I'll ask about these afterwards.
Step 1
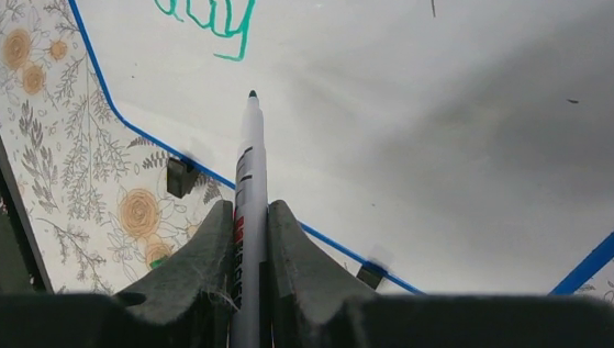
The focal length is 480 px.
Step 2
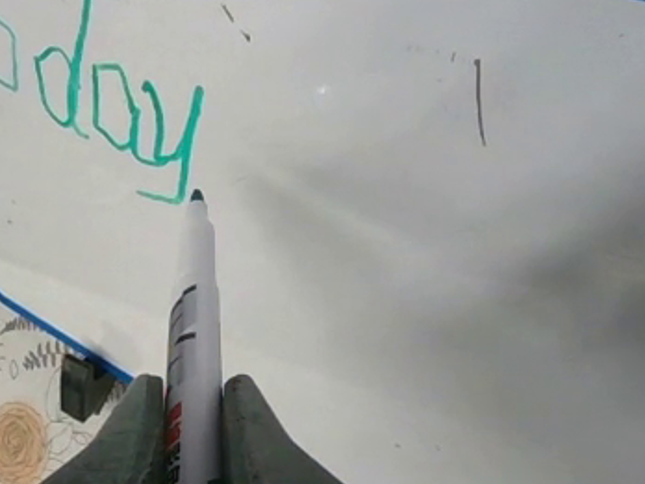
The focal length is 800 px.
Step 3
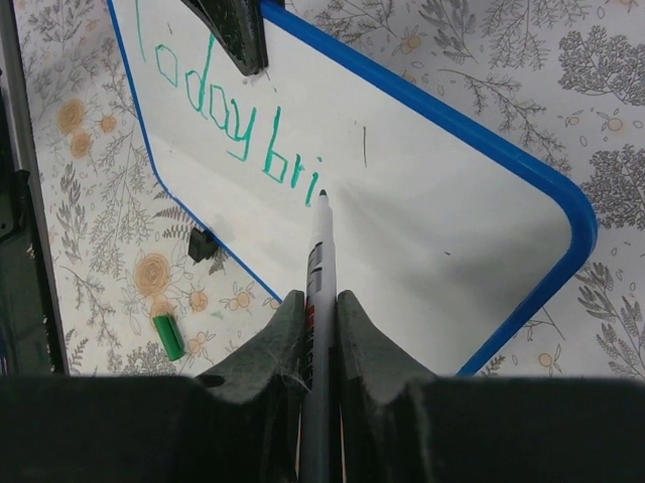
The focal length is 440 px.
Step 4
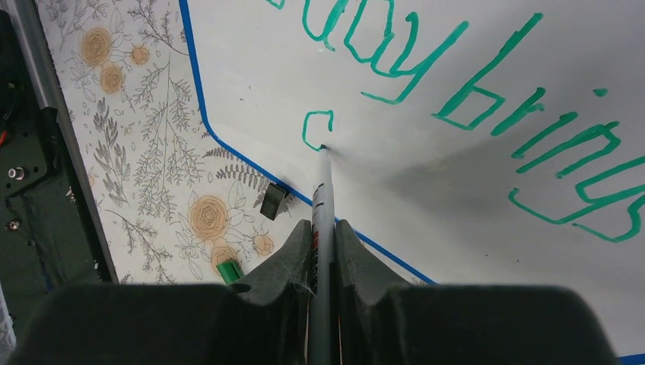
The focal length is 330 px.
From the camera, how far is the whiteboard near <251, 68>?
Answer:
181 mm
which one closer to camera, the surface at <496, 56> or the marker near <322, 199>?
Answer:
the surface at <496, 56>
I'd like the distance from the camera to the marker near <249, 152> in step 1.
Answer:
158 mm
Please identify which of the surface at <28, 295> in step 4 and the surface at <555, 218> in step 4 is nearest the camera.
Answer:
the surface at <555, 218> in step 4
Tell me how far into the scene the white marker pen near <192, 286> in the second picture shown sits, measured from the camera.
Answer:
157 mm
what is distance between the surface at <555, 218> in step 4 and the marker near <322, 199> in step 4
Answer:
100 mm
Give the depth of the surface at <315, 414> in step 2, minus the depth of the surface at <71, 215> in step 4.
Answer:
-59 mm
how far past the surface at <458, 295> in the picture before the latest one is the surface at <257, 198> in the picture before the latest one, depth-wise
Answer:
84 mm
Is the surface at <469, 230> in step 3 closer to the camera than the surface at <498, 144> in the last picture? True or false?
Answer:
false
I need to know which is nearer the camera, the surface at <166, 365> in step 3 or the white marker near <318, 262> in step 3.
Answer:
the white marker near <318, 262> in step 3
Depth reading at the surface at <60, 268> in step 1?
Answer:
395 mm
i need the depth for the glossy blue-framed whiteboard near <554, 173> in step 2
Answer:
162 mm
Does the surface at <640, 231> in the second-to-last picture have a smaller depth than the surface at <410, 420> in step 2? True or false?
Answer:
false
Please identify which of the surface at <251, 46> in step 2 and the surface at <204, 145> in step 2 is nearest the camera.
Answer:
the surface at <251, 46> in step 2
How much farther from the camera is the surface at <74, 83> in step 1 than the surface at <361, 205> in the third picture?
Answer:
195 mm
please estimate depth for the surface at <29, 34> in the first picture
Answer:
417 mm
